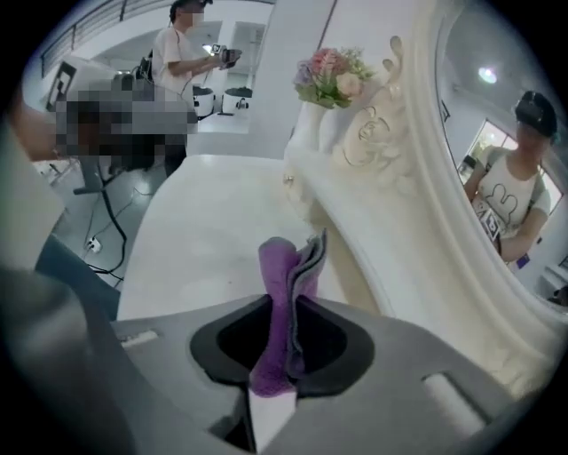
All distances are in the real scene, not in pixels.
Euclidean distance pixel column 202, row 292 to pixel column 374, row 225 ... 24.8 centimetres
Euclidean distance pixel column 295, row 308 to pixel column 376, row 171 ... 26.3 centimetres
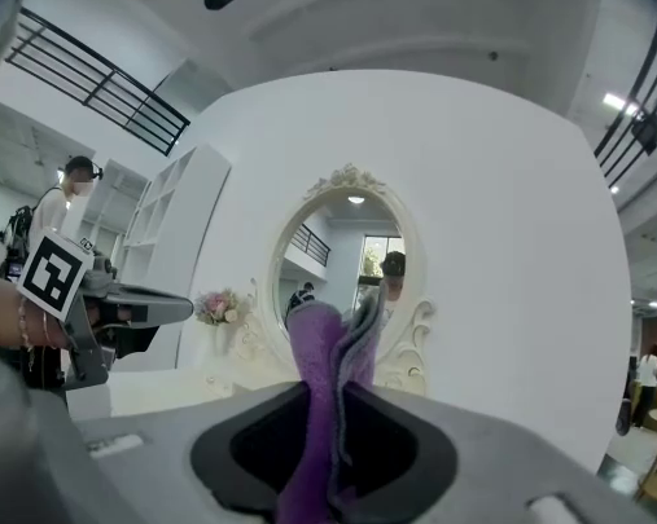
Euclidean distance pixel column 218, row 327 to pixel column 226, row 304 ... 15.8 centimetres
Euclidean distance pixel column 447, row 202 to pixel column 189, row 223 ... 121.5 centimetres
